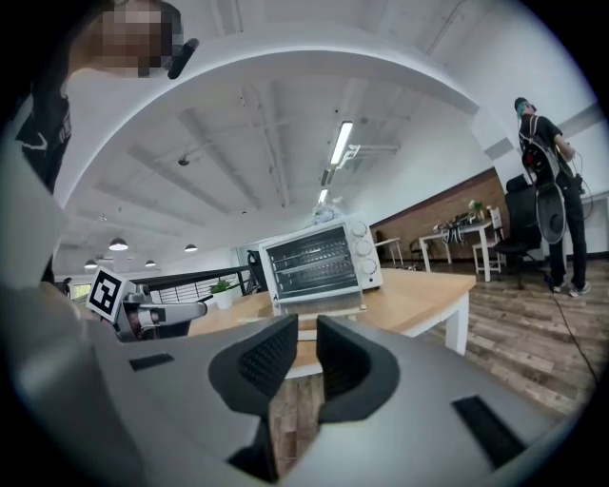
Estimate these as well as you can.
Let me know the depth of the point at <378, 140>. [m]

2.85 m

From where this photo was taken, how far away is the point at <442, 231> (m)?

1.80 m

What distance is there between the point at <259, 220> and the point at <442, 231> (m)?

6.17 m

